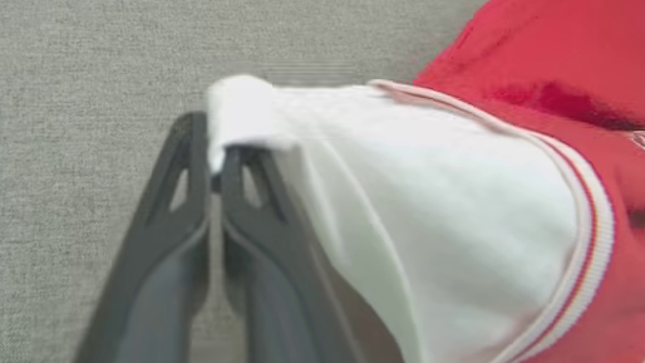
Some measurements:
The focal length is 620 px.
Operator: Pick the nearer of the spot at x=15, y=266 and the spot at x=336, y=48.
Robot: the spot at x=15, y=266
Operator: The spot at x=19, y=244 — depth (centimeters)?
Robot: around 20.6 cm
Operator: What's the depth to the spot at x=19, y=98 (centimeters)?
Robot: around 23.3 cm
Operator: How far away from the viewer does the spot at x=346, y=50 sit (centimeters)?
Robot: around 31.2 cm
